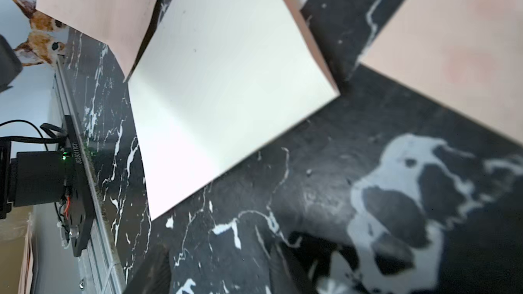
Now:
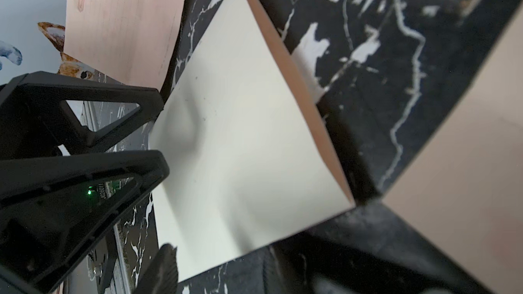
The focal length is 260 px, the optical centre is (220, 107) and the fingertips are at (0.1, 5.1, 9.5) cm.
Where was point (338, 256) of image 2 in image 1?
[318, 139]
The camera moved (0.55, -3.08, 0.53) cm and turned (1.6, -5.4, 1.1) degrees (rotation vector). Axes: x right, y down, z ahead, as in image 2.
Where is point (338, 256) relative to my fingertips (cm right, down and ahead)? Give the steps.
In image 1: (318, 139)
Lens distortion: small
With the camera's turn undone = (318, 139) rotated by (-1.6, 5.4, -1.1) degrees = (348, 146)
Disparity in y = 146 - 256 = -110 px
Pixels from centre = 146 - 107 = 39 px
Depth = (focal length * move down - pixels from centre * move ahead) / disparity = (260 * (-3.08) - 39 * 0.53) / (-110) = (-800.8 - 20.67) / (-110) = -821.47 / (-110) = 7.5 cm
Right of the camera ≈ 3.4 cm
Down from the camera ≈ 4.0 cm
Offset = (right, down, depth) - fingertips = (3.4, 4.0, 7.5) - (0.1, 5.1, 9.5) = (3.3, -1.1, -2.0) cm
Between the fingers? no
